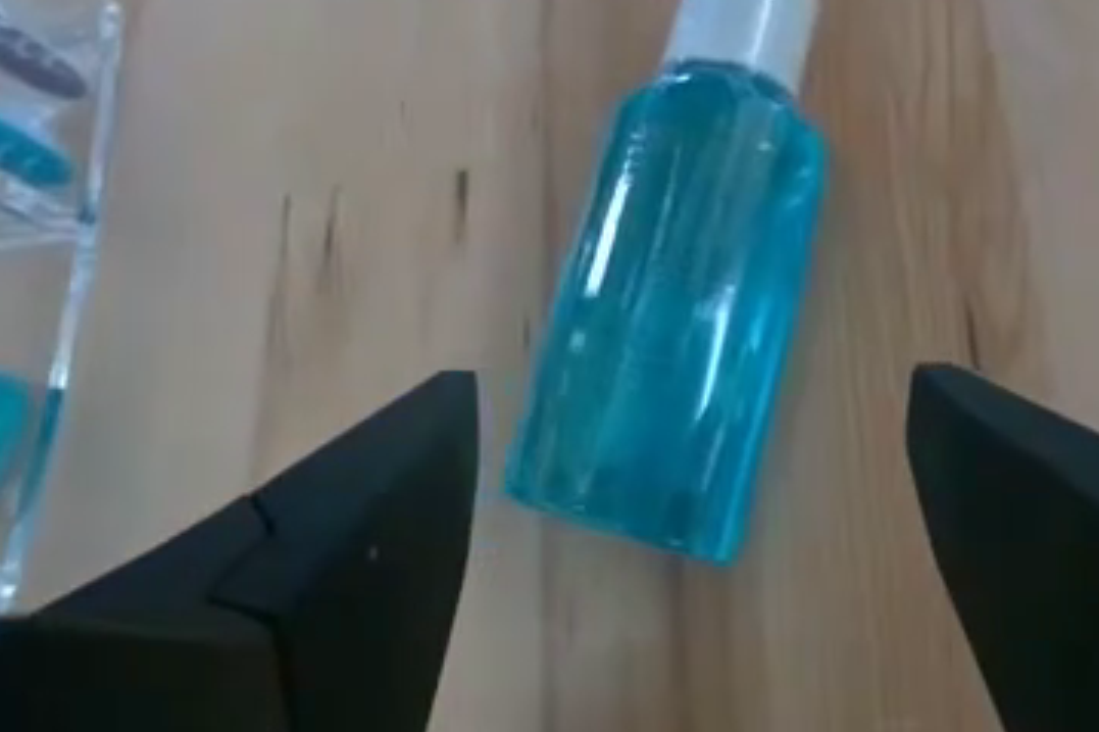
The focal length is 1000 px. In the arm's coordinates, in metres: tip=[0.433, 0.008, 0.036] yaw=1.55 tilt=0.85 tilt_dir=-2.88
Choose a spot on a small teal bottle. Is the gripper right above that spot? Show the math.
Small teal bottle: at (671, 323)
Where the gripper would land: (761, 458)
Gap right in the picture ≈ -0.010 m
Gap up in the picture ≈ 0.019 m
Picture right, in the arm's axes = (cos(yaw), sin(yaw)) = (cos(1.55), sin(1.55)) = (0.021, 1.000)
Picture up, in the arm's axes = (-sin(yaw), cos(yaw)) = (-1.000, 0.021)
Move = gap right · picture right + gap up · picture up = -0.010 · (0.021, 1.000) + 0.019 · (-1.000, 0.021) = (-0.019, -0.010) m
Goal = tip + move = (0.433, 0.008) + (-0.019, -0.010) = (0.414, -0.002) m
Length of the move = √((-0.019)² + (-0.010)²) = 0.021 m
Lined up (within 0.02 m)? 0.021 ≥ 0.02, so no
